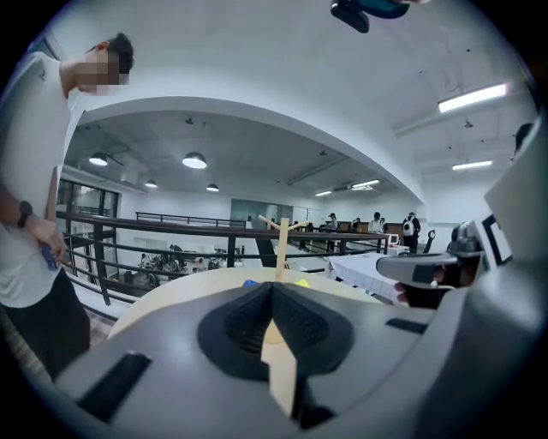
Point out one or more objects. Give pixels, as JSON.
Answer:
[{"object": "mug tree", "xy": [280, 248]}]

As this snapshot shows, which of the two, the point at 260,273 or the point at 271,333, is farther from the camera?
the point at 260,273

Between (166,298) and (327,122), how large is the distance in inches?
80.21

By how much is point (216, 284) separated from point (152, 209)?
6.362m

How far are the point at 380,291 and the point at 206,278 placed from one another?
1040 mm

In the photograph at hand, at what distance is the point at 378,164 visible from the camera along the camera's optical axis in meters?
1.705

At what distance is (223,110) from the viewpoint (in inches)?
39.28

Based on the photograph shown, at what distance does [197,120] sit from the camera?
224.3cm

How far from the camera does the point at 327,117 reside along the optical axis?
4.232 feet

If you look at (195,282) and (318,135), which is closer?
(195,282)

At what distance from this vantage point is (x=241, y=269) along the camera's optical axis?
775 millimetres

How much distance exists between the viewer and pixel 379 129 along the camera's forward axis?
5.908 ft

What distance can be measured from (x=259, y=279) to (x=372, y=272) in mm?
834

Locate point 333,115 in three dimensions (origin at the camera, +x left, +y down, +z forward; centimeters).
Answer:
(-78.5, -136.5, 133.2)

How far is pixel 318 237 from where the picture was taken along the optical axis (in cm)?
128.4

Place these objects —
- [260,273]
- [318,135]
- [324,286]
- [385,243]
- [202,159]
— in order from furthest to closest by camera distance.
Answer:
[202,159]
[385,243]
[318,135]
[260,273]
[324,286]

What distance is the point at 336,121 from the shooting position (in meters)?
1.349

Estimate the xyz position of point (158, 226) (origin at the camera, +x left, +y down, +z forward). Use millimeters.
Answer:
(881, 56, 803)
